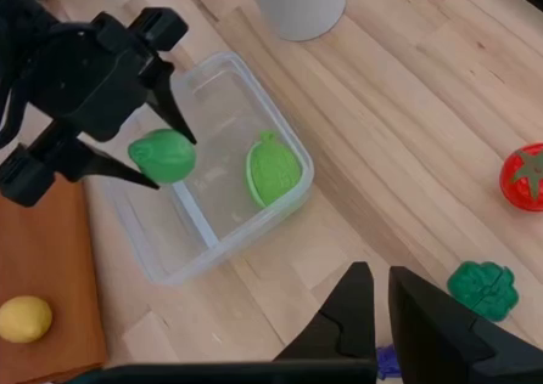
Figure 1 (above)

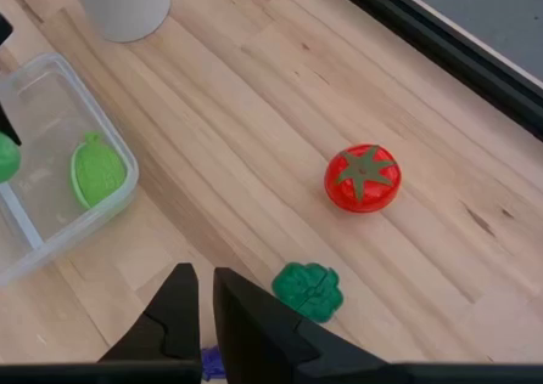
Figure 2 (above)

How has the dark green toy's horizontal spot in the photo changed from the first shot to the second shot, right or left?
left
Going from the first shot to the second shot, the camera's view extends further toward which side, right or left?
right
